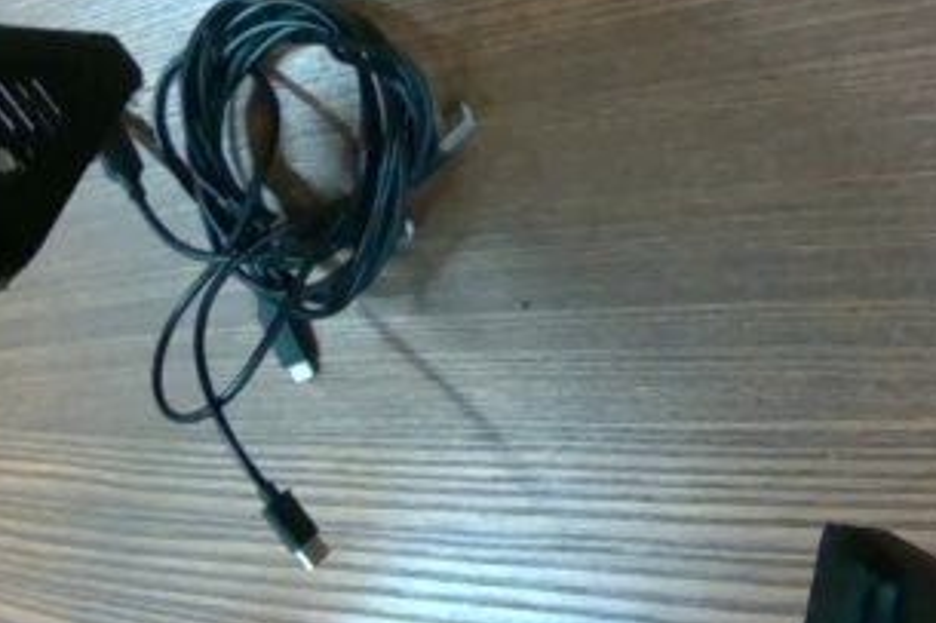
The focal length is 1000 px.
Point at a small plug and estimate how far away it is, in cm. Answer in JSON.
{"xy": [286, 514], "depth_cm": 36.6}
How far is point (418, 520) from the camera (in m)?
0.348
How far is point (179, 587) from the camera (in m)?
0.418
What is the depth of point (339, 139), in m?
0.337
